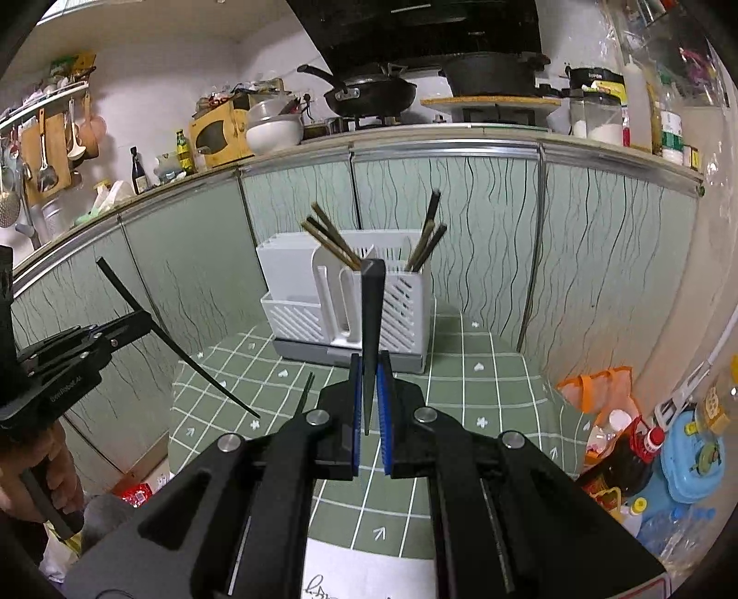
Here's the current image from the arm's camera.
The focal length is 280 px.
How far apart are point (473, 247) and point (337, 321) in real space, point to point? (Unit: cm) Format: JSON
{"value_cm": 40.1}

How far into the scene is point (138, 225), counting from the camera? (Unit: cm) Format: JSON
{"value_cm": 57.3}

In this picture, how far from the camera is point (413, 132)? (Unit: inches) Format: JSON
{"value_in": 21.8}

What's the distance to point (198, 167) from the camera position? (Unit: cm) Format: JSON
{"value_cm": 103.1}

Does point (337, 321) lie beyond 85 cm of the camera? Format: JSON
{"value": false}

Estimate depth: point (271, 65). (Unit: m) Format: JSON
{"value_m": 1.117}

